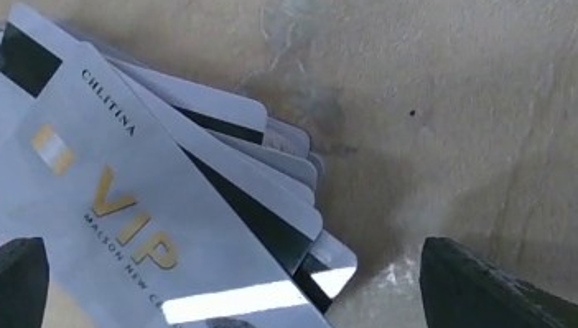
If you stretched a string from the spot at column 46, row 139 straight to the spot at column 410, row 271, how long would it be? [m] Number only. -> 0.09
At what distance from the camera does the spot at column 531, row 162 appear? [m] Number only. -> 0.15
Quick one: depth of the spot at column 308, row 84? [m] Number only. -> 0.16
camera to the spot at column 410, row 271 distance pls
[m] Number only. -> 0.16
Which is at less depth: the spot at column 0, row 185 or the spot at column 257, row 147? -> spot at column 257, row 147
Report the depth value at the spot at column 46, row 139. [m] Number only. -> 0.16
What depth does the camera see the spot at column 76, row 187 at? [m] Number only. -> 0.16
